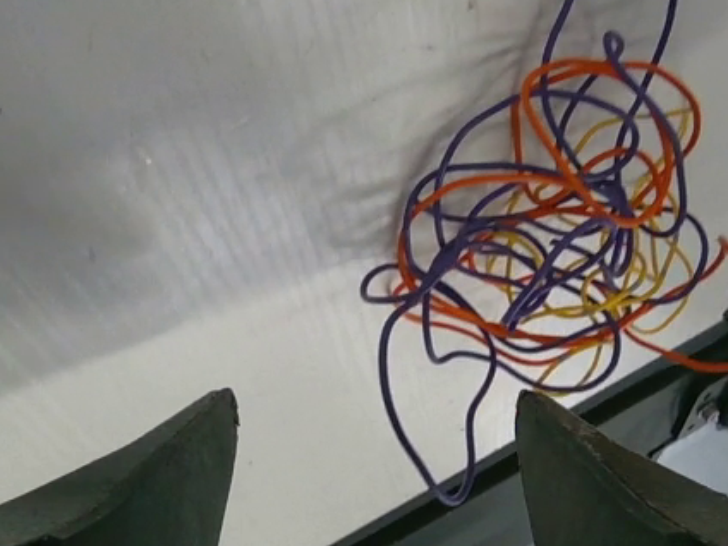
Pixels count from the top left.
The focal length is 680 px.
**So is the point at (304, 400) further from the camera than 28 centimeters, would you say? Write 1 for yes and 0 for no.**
0

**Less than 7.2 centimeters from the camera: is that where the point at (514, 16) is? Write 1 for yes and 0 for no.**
0

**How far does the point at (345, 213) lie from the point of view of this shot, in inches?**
6.7 inches, roughly.

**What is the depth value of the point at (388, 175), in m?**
Roughly 0.170 meters from the viewpoint.

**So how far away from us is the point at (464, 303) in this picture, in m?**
The camera is 0.199 meters from the point at (464, 303).

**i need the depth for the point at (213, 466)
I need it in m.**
The camera is 0.122 meters from the point at (213, 466).

